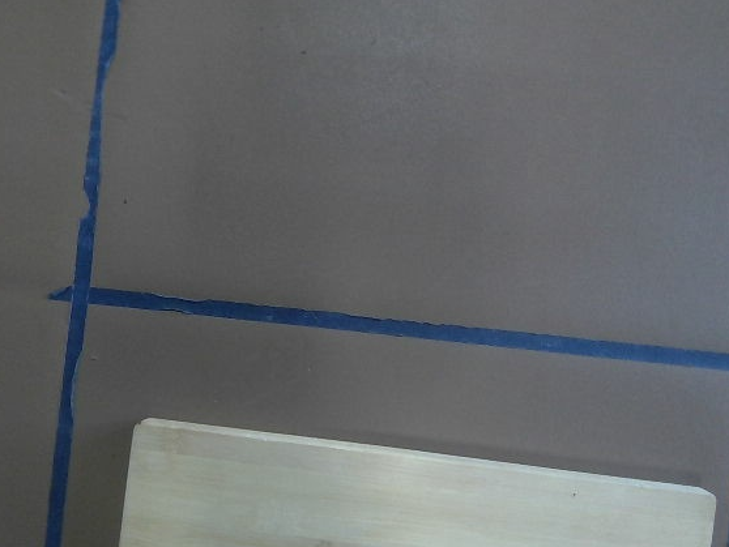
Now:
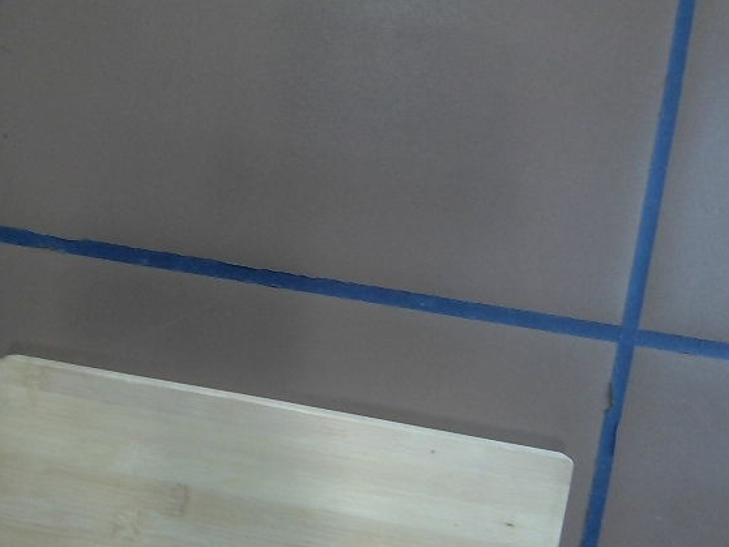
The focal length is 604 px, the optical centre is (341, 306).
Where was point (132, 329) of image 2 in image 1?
[261, 386]
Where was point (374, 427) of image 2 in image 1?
[513, 473]
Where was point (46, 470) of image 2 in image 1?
[188, 534]
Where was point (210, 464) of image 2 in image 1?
[351, 518]
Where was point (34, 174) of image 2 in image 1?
[156, 238]
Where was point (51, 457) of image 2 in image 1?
[193, 520]
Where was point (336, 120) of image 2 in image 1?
[452, 167]
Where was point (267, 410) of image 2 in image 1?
[404, 461]
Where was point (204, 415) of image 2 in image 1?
[342, 470]
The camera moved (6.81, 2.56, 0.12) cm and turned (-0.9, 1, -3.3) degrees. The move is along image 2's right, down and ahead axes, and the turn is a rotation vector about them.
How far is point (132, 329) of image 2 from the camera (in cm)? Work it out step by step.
In image 1: (261, 386)
Lens distortion: small
Corrected for the turn = (261, 386) rotated by (0.9, -1, 3.3) degrees = (246, 372)
Shift in x = 246 - 132 = 114 px
Pixels from centre = 246 - 341 = -95 px
Depth = (focal length * move right - pixels from centre * move ahead) / shift = (604 * 6.81 - (-95) * 0.12) / 114 = (4113.24 - (-11.4)) / 114 = 4124.64 / 114 = 36.2 cm
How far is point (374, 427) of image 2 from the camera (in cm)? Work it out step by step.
In image 1: (513, 473)
Lens distortion: small
Corrected for the turn = (513, 473) rotated by (0.9, -1, 3.3) degrees = (491, 471)
Shift in x = 491 - 374 = 117 px
Pixels from centre = 491 - 341 = 150 px
Depth = (focal length * move right - pixels from centre * move ahead) / shift = (604 * 6.81 - 150 * 0.12) / 117 = (4113.24 - 18) / 117 = 4095.24 / 117 = 35.0 cm
